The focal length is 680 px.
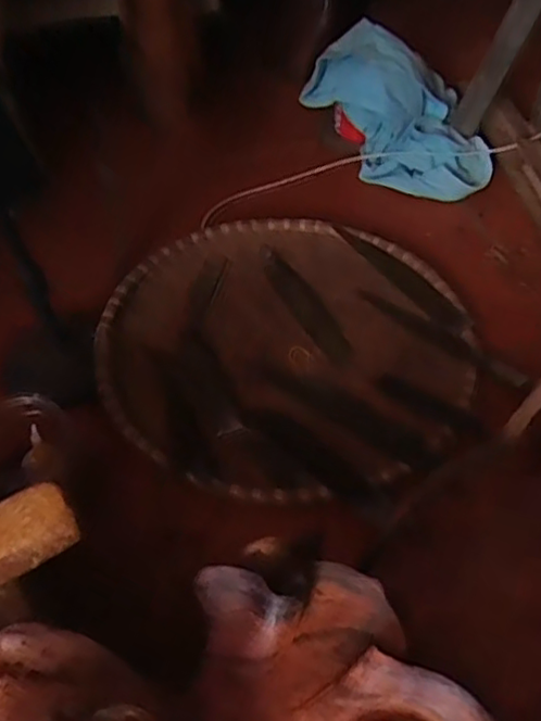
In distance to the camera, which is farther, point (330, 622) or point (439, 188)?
point (439, 188)

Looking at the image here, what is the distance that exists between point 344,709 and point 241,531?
286 millimetres

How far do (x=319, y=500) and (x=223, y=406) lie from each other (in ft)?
0.461

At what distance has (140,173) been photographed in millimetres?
974

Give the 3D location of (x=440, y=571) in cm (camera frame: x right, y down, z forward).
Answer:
(7.6, 9.4, 30.4)

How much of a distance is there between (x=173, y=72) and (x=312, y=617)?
838 mm

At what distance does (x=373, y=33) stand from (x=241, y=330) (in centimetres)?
40.0

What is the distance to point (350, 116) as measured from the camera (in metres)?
0.806

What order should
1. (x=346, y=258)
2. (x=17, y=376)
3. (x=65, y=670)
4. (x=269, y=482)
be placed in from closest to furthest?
(x=65, y=670) → (x=269, y=482) → (x=17, y=376) → (x=346, y=258)

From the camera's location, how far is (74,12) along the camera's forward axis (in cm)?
89.0

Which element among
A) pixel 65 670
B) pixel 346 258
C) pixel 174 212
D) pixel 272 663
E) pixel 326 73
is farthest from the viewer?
pixel 174 212

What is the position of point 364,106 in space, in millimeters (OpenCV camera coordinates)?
(108, -293, 785)

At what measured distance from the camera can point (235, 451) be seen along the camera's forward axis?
0.566 meters

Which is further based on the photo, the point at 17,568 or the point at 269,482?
the point at 269,482

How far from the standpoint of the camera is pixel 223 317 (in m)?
0.694

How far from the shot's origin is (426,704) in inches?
9.22

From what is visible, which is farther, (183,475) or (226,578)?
(183,475)

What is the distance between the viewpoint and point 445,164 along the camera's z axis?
81.2cm

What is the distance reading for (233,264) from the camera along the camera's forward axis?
72.9 cm

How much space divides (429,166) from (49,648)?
2.205 feet

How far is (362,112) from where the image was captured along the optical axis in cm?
78.8

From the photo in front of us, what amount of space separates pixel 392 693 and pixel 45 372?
472mm

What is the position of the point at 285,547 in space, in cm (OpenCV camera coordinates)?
(0.6, 7.8, 28.6)
